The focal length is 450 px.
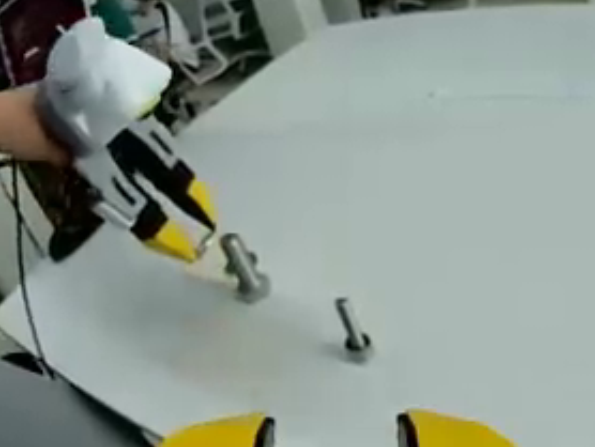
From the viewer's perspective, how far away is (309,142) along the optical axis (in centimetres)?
65.5

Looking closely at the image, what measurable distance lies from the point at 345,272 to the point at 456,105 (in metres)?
0.347

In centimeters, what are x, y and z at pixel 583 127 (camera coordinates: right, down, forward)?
(35.0, -11.8, 46.9)

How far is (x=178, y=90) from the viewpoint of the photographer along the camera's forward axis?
289.0cm

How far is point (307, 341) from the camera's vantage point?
1.178 feet

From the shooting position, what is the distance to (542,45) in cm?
71.2

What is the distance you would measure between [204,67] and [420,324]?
3.132 metres

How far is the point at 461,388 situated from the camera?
0.278 meters

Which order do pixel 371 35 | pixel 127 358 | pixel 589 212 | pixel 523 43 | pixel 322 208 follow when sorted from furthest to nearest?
pixel 371 35, pixel 523 43, pixel 322 208, pixel 127 358, pixel 589 212

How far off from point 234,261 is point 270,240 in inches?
3.68

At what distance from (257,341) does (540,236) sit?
0.264 meters

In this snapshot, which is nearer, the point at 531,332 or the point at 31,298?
the point at 531,332

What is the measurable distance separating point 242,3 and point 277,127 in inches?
136.44

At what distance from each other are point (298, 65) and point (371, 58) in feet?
0.654

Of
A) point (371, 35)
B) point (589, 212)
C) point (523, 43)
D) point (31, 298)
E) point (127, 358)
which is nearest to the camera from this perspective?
point (589, 212)

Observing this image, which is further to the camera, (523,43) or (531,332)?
(523,43)

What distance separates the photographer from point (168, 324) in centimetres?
43.0

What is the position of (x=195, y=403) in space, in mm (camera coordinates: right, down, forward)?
(-83, 145, 341)

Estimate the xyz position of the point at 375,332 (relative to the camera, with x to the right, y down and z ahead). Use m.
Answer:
(0.061, 0.086, 0.344)

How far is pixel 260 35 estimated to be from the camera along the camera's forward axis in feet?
12.244

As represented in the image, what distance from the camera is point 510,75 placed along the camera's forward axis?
641 millimetres

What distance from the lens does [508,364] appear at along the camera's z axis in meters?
0.278
